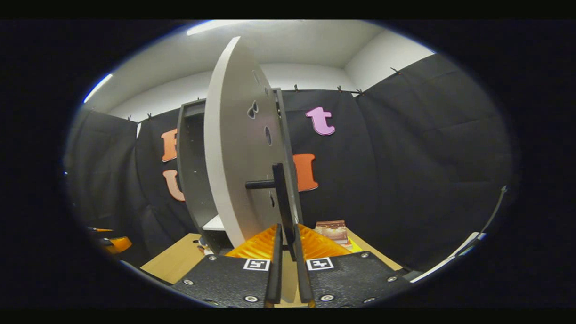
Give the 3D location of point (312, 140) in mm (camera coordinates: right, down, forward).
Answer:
(165, -165, 978)

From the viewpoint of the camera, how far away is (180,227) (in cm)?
85.8

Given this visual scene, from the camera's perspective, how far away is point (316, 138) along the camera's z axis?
3.219 feet

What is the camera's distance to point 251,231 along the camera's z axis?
0.374 feet

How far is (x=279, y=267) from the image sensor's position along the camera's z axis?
0.219 feet

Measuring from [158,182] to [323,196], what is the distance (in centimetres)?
128.9

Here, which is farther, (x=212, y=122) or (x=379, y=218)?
(x=379, y=218)

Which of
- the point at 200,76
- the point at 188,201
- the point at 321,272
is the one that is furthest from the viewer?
the point at 200,76

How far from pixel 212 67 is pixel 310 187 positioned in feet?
6.804

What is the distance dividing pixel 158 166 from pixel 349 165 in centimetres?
146.8

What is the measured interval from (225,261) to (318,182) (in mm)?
918

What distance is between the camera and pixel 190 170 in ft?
1.638

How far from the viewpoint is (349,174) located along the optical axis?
962 millimetres

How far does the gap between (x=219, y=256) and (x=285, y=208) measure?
0.069 metres

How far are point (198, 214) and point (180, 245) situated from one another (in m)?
0.523

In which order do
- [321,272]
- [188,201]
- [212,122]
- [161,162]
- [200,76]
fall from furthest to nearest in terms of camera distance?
[200,76], [161,162], [188,201], [212,122], [321,272]

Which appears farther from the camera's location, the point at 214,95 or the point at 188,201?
the point at 188,201

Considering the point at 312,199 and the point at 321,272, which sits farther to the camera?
the point at 312,199

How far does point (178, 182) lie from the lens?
88.9 cm

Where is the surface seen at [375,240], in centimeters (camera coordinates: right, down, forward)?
(72.6, 71.9, 92.3)

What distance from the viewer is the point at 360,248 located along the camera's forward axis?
0.533 metres

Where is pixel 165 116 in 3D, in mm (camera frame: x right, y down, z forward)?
(-1069, -474, 936)

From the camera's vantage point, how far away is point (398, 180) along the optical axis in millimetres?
848
